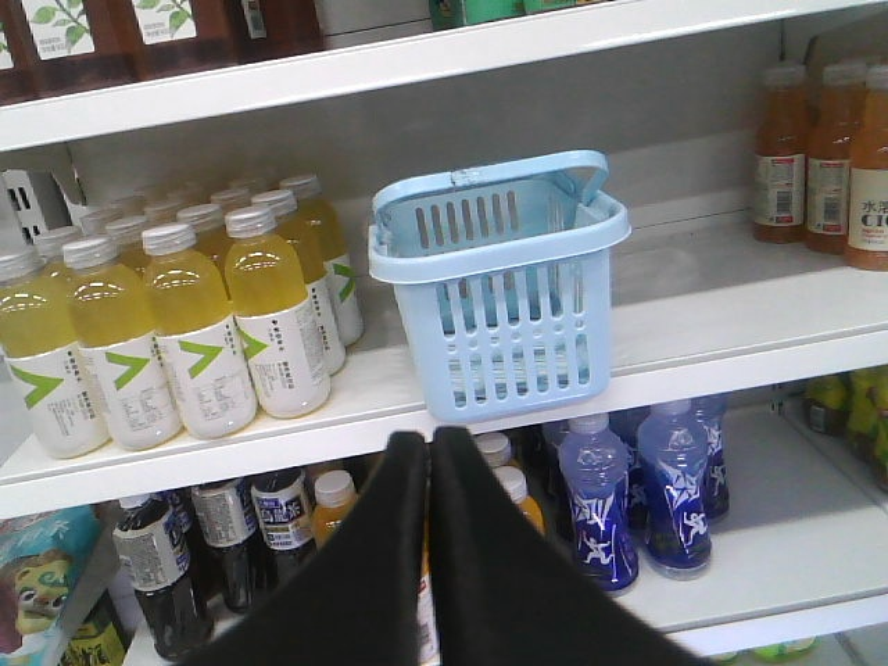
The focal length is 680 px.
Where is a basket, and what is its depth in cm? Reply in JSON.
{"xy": [491, 253], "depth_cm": 47.5}
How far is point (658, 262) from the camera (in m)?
0.817
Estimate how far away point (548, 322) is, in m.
0.517
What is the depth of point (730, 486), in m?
0.874
